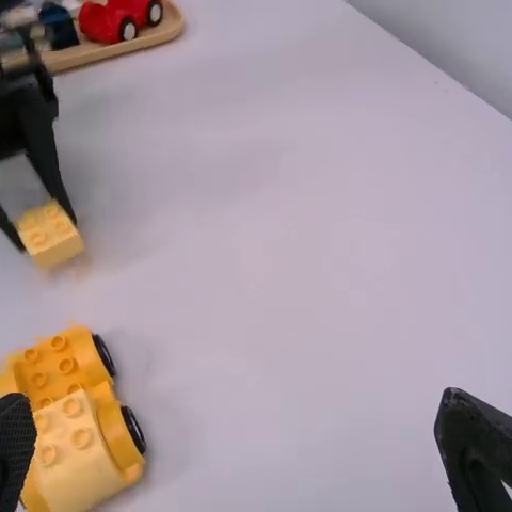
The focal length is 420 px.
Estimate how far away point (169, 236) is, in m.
0.312
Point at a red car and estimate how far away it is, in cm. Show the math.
Position in the image: (109, 24)
Edges: (79, 22), (160, 22)
Apparent size = 160 - 79 = 81 px
Real size ~ 8.9 cm
Distance = focal length * real size / apparent size = 420 * 8.9 / 81 = 46.1 cm
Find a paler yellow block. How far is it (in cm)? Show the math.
Position in the image: (50, 237)
Edges: (36, 208), (63, 262)
Apparent size = sqrt((63 - 36)**2 + (262 - 208)**2) = 60 px
Real size ~ 3.9 cm
Distance = focal length * real size / apparent size = 420 * 3.9 / 60 = 27.3 cm
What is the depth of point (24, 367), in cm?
23.3
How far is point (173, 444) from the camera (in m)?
0.230
